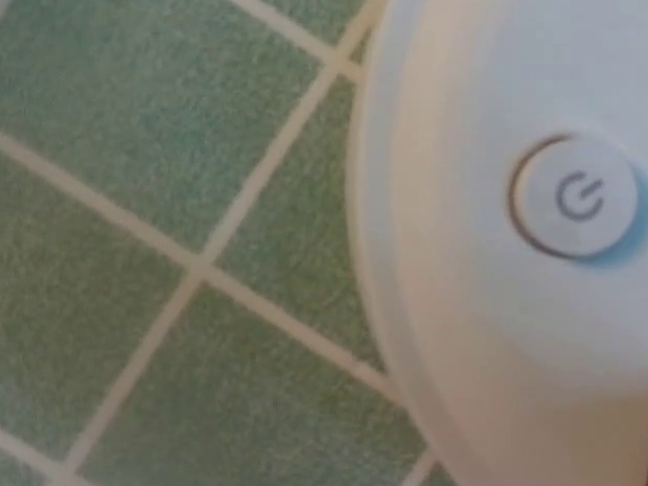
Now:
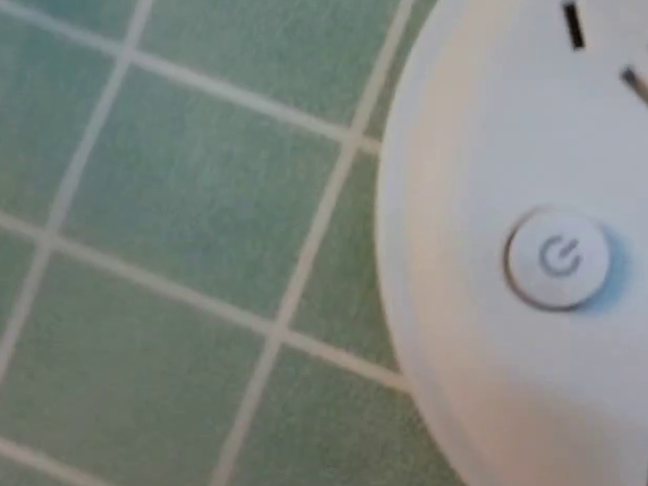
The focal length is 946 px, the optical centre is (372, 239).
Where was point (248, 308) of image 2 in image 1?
[170, 234]
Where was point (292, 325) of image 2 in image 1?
[219, 263]
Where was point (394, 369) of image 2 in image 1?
[326, 337]
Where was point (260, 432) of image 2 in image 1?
[157, 378]
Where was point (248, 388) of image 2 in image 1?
[152, 325]
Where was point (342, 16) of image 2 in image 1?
out of view
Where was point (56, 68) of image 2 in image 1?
out of view
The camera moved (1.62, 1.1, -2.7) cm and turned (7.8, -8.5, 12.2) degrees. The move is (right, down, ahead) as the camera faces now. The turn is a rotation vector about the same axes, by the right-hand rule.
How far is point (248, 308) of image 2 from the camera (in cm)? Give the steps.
In image 1: (170, 234)
Lens distortion: small
With the camera's turn undone = (170, 234) rotated by (-7.8, 8.5, -12.2) degrees = (328, 389)
Shift in y = 389 - 308 = 81 px
Pixels from centre = 389 - 239 = 150 px
Depth = (focal length × move down - pixels from centre × move ahead) / shift = (946 × 1.1 - 150 × (-2.7)) / 81 = (1040.6 - (-405)) / 81 = 1445.6 / 81 = 17.8 cm
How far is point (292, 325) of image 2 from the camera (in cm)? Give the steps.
In image 1: (219, 263)
Lens distortion: small
With the camera's turn undone = (219, 263) rotated by (-7.8, 8.5, -12.2) degrees = (381, 408)
Shift in x = 381 - 292 = 89 px
Pixels from centre = 381 - 372 = 9 px
Depth = (focal length × move right - pixels from centre × move ahead) / shift = (946 × 1.62 - 9 × (-2.7)) / 89 = (1532.52 - (-24.3)) / 89 = 1556.82 / 89 = 17.5 cm
